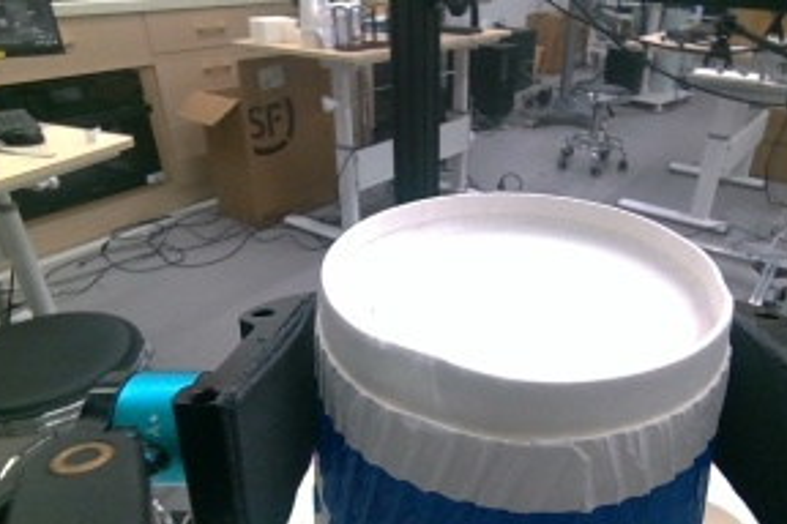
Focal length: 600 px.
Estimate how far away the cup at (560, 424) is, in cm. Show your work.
Real size ≈ 5.4 cm
Edge pixels: (323, 424), (714, 424)
Apparent size = 714 − 323 = 391 px
Distance = focal length × real size ÷ apparent size = 600 × 5.4 ÷ 391 = 8.3 cm
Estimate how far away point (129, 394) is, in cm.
8.2
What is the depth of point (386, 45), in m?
2.053
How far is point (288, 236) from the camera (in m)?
2.439
